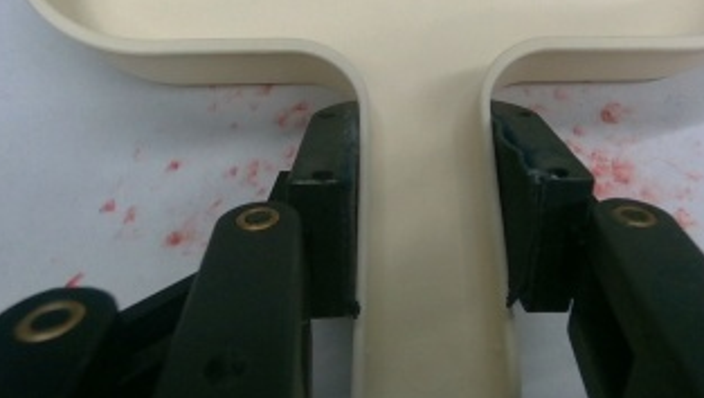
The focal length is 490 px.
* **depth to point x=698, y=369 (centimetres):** 5
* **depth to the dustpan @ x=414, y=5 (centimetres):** 11
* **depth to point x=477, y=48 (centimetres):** 11
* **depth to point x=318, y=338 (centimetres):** 10
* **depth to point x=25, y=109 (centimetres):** 12
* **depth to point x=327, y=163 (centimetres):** 8
